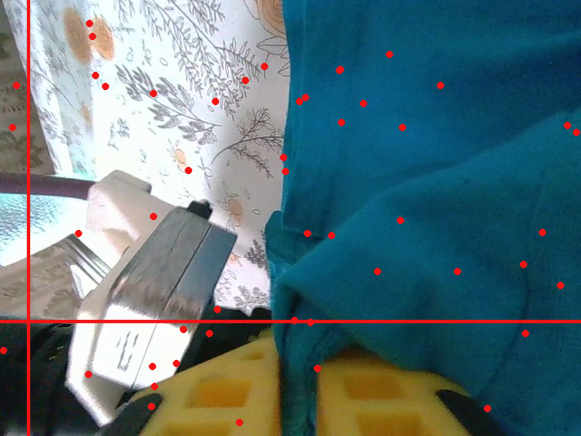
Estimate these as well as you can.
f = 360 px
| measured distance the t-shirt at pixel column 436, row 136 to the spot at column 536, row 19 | 1.6 inches |
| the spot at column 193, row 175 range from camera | 9.7 inches |
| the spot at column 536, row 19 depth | 3.8 inches |
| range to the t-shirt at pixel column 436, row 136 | 4.8 inches |
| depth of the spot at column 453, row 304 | 3.1 inches |
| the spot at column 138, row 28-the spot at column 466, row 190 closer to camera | the spot at column 466, row 190 |
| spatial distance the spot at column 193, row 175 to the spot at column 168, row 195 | 1.9 inches |
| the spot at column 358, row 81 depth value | 5.2 inches |
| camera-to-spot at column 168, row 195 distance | 11.1 inches |
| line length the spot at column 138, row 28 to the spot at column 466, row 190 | 8.9 inches |
